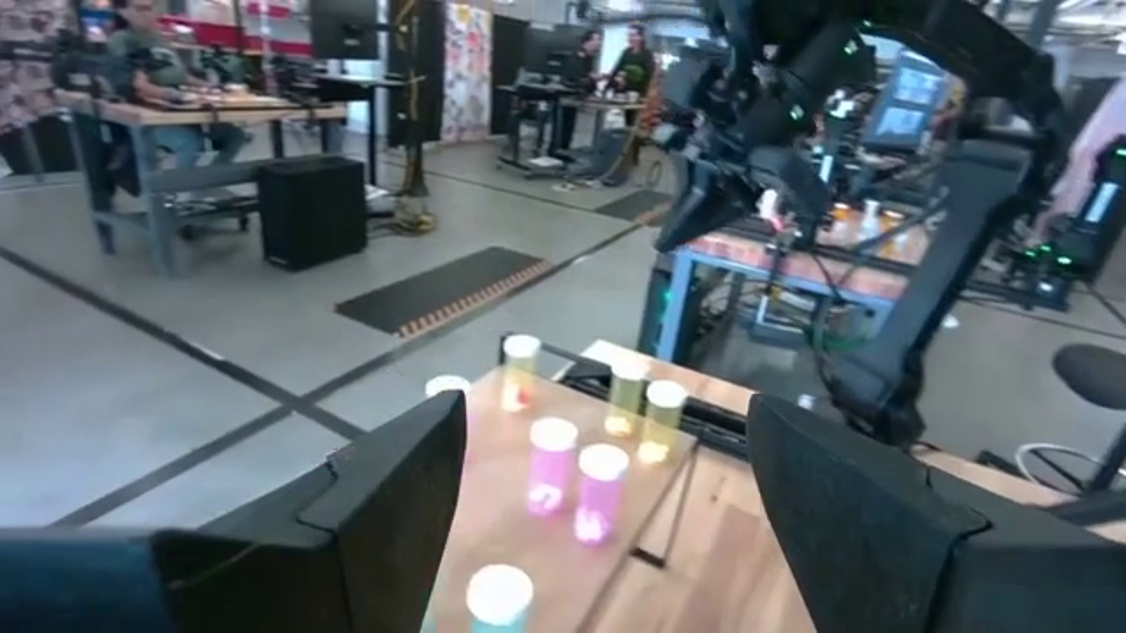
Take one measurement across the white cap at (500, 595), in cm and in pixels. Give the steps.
True size ~ 2.8 cm
Opposite edges: (467, 595), (532, 595)
Size in pixels = 532 - 467 = 65 px
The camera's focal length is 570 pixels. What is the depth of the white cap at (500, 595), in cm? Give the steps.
Distance from the camera = focal length * true size / size in pixels = 570 * 2.8 / 65 = 24.6 cm
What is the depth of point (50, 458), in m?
1.696
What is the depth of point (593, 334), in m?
2.860
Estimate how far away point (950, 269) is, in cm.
53.8
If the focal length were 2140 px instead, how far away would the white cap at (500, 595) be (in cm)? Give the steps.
Distance from the camera = focal length * true size / size in pixels = 2140 * 2.8 / 65 = 92.2 cm
